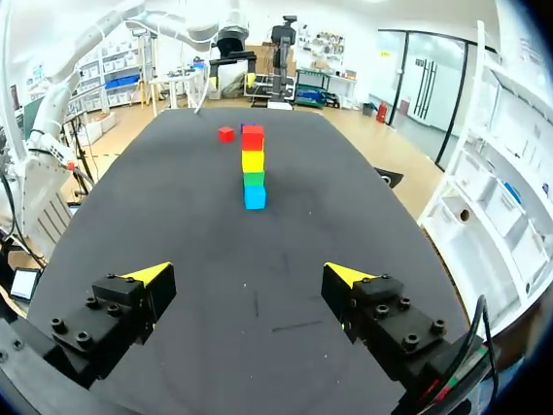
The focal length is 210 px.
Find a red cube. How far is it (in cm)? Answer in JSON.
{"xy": [253, 132], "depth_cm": 29.4}
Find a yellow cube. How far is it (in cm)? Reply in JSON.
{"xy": [253, 159], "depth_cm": 30.6}
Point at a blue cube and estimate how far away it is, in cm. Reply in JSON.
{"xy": [255, 195], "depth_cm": 32.2}
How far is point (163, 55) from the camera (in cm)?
335.7
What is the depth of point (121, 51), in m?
3.03
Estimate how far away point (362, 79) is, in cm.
364.9
